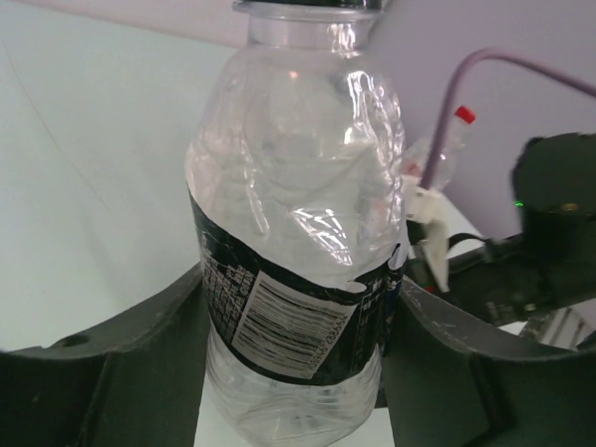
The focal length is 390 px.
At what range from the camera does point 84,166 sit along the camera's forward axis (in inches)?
14.62

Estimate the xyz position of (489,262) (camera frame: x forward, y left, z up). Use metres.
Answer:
(0.257, -0.128, -0.026)

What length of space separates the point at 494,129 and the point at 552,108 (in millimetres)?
104

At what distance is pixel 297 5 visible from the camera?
79 millimetres

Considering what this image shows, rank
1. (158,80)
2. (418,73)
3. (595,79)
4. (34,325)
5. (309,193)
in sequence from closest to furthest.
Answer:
(309,193) < (34,325) < (158,80) < (595,79) < (418,73)

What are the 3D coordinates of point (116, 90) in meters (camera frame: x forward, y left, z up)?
(0.471, 0.221, 0.162)

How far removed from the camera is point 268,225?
8.7 cm

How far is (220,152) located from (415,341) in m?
0.065

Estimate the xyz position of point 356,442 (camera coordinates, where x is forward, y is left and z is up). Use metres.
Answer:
(0.329, -0.050, -0.187)

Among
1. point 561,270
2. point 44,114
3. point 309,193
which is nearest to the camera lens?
point 309,193

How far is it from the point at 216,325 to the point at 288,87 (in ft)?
0.220

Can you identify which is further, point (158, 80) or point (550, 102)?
point (550, 102)

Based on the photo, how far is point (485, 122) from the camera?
2.591ft

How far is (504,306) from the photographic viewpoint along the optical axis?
251 mm

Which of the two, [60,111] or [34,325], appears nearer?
[34,325]

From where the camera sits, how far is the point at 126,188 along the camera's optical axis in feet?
1.246

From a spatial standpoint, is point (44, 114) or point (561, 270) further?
point (44, 114)

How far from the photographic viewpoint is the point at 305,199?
0.087 metres

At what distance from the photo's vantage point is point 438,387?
0.080 meters

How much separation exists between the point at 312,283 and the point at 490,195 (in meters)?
0.821

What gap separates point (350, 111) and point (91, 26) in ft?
1.924

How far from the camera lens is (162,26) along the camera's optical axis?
0.640m

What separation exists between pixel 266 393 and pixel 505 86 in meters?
0.830
